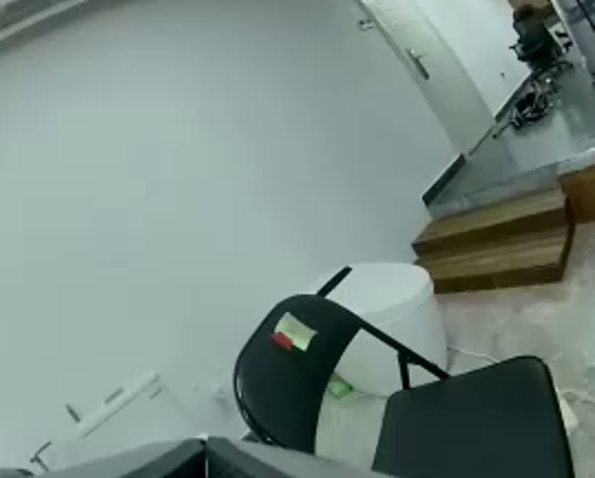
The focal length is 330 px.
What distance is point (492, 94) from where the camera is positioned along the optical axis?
4.091 m

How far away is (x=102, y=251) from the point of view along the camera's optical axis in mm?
1370

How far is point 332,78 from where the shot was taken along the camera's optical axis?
98.32 inches

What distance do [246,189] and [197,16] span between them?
1286 millimetres

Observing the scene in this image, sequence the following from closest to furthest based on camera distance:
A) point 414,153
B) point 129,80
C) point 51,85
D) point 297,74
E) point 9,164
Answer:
point 9,164 < point 51,85 < point 129,80 < point 297,74 < point 414,153

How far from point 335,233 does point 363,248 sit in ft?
0.794

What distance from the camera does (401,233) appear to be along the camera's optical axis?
2463 mm

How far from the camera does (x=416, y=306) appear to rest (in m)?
1.244

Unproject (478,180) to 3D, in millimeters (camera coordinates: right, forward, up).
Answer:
(1392, 2566, 453)

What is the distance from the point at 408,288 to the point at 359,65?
7.065 feet

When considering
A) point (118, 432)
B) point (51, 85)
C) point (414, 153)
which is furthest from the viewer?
point (414, 153)

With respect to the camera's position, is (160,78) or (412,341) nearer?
(412,341)

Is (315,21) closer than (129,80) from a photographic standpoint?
No

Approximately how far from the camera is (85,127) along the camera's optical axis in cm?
145.4

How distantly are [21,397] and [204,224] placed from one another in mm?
1224

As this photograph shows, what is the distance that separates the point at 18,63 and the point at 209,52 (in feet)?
3.758

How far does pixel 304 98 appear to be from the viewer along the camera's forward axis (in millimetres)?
2280

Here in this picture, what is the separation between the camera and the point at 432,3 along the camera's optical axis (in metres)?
3.997

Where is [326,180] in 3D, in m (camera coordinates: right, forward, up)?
(0.188, 2.193, 0.373)

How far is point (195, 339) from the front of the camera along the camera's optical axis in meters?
1.516

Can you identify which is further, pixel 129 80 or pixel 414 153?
pixel 414 153

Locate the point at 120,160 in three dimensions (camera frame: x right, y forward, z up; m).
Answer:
(-0.867, 1.514, 0.420)

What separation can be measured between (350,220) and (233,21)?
1.589 meters
